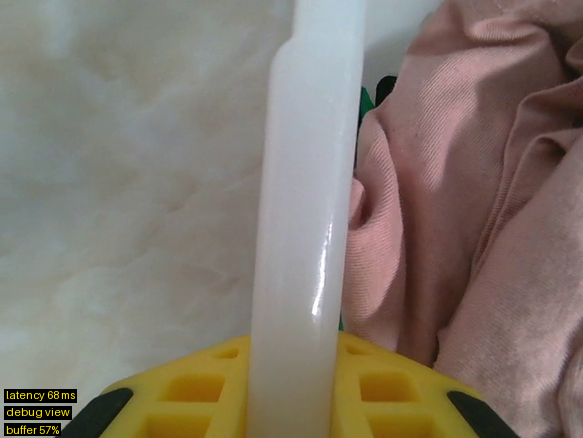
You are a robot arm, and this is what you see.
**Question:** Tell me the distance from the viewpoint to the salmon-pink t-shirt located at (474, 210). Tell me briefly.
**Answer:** 0.115 m or so.

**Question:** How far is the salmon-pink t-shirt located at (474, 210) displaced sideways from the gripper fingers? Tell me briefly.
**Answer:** My estimate is 0.060 m right.

